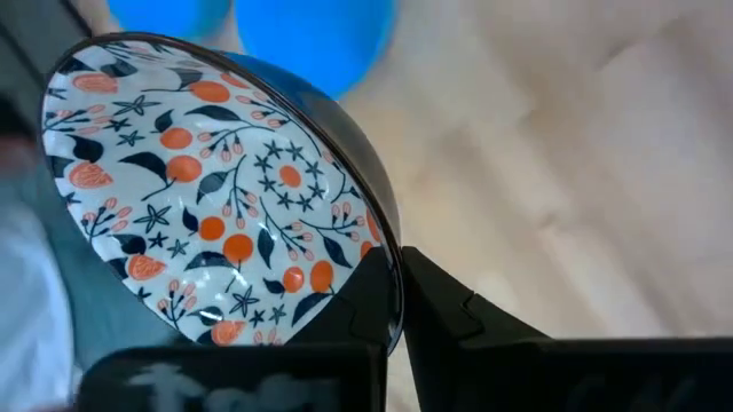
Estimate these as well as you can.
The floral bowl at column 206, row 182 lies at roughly 15.3 centimeters from the camera.
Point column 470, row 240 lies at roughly 30.0 centimeters from the camera.
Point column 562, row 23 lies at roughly 22.2 centimeters from the camera.
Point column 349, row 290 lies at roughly 7.7 centimeters from the camera.
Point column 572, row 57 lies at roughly 22.6 centimeters from the camera.
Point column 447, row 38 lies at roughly 25.5 centimeters from the camera.
